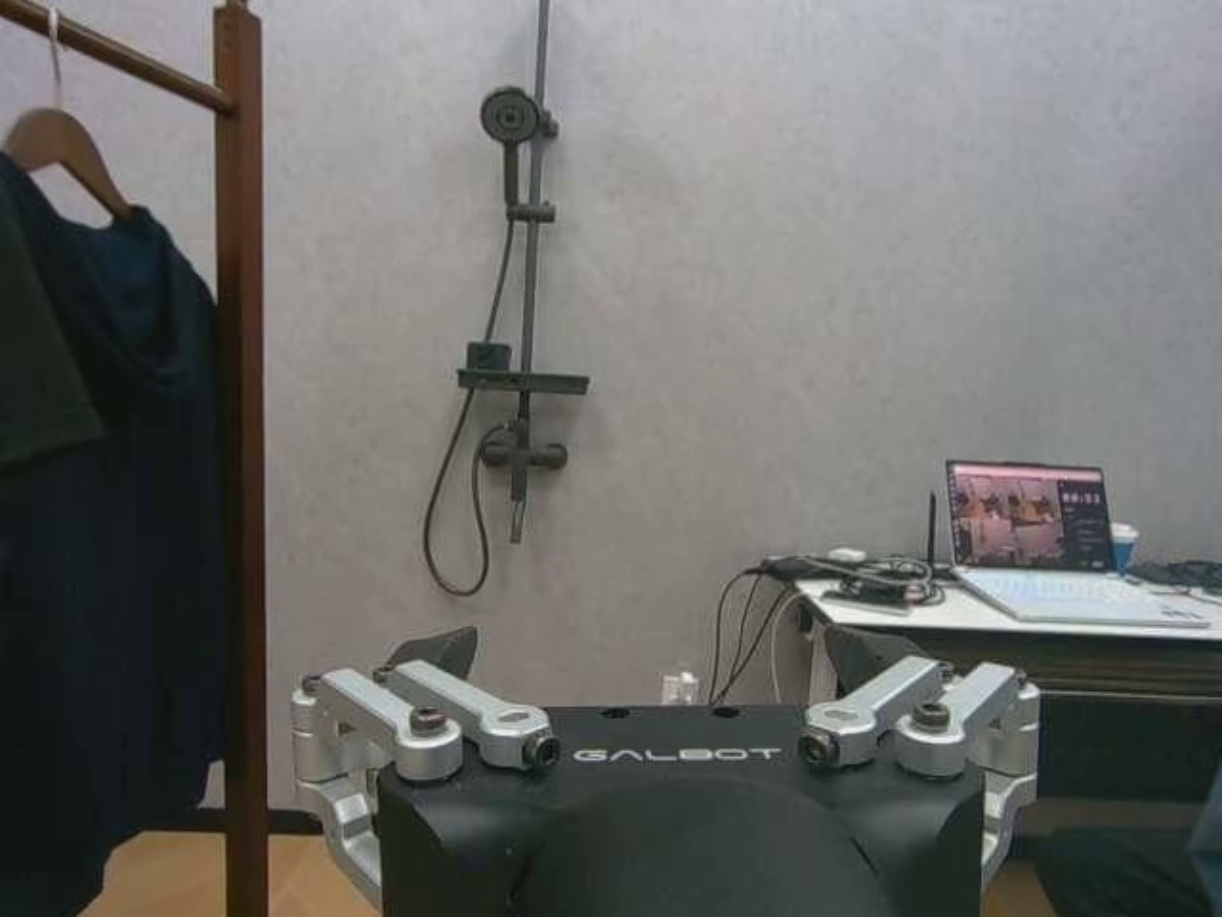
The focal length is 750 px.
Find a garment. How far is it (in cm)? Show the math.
Pixel: (111, 564)
Edges: (111, 226), (111, 847)
Size in the image = 847 - 226 = 621 px
Actual size ≈ 64.2 cm
Distance from the camera = focal length × actual size / size in the image = 750 × 64.2 / 621 = 77.5 cm
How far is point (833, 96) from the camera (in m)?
1.678
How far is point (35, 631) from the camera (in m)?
0.677
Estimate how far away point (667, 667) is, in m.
1.793
